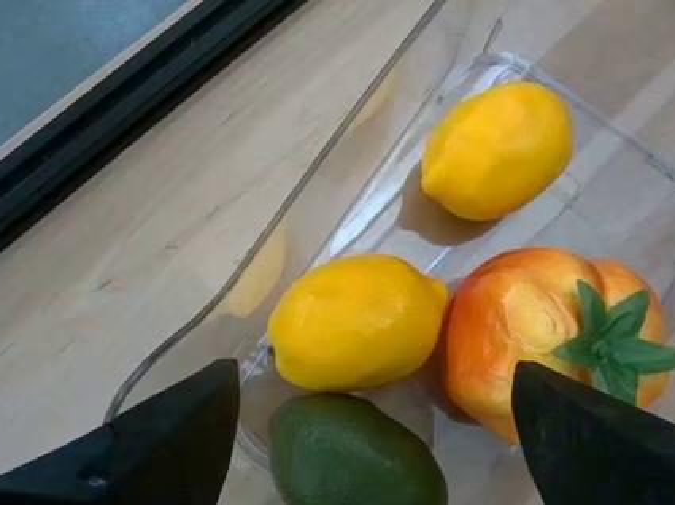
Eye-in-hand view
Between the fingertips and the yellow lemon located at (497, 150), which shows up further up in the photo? the yellow lemon located at (497, 150)
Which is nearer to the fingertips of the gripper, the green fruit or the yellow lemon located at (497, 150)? the green fruit
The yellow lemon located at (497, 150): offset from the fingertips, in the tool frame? right: 53 mm, up: 39 mm, forward: 109 mm
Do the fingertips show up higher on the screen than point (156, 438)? yes
